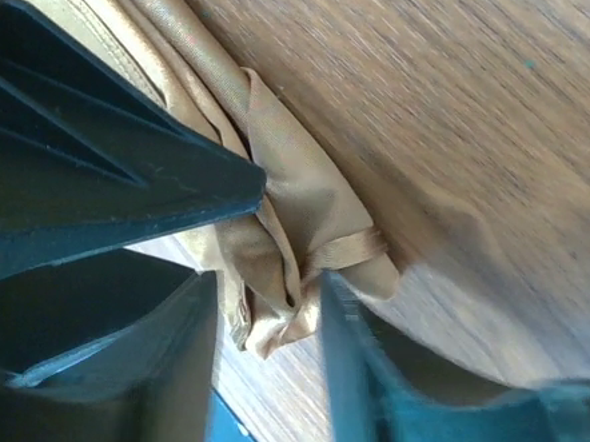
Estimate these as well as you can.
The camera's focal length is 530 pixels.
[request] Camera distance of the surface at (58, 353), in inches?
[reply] 6.1 in
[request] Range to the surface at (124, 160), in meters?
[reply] 0.124 m
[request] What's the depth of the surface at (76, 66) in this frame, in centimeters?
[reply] 12.6 cm
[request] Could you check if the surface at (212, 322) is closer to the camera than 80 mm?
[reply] nope
